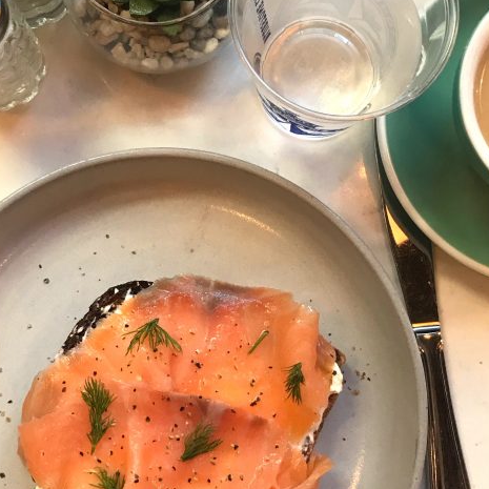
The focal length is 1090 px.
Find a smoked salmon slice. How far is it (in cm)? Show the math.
Location: (185, 422)
Edges: (36, 484), (335, 355)
Size in the image = sqrt((335 - 36)^2 + (484 - 355)^2) = 326 px
Actual size ≈ 13.7 cm
Distance from the camera = focal length * actual size / size in the image = 1090 * 13.7 / 326 = 45.8 cm
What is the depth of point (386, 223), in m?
0.49
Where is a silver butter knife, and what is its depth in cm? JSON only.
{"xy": [440, 408], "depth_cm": 47.1}
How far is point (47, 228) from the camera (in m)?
0.49
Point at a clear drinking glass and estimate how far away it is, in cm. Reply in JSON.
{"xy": [341, 15], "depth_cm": 52.0}
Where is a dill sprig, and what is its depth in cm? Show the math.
Location: (98, 409)
Edges: (92, 377), (93, 452)
Size in the image = sqrt((93 - 92)^2 + (452 - 377)^2) = 75 px
Actual size ≈ 3.2 cm
Distance from the camera = focal length * actual size / size in the image = 1090 * 3.2 / 75 = 46.5 cm
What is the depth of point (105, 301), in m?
0.47
